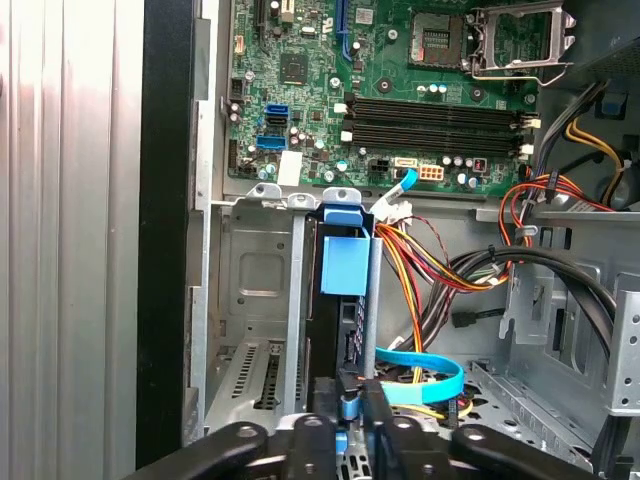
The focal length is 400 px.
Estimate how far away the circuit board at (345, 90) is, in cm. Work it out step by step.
Real size ≈ 23.8 cm
Endpoints: (231, 85), (534, 100)
Size in the image = √((534 - 231)² + (100 - 85)²) = 303 px
Depth = focal length × real size / size in the image = 400 × 23.8 / 303 = 31.4 cm
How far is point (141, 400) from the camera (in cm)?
16.1
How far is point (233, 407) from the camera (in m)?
0.22
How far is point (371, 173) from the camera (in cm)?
31.1
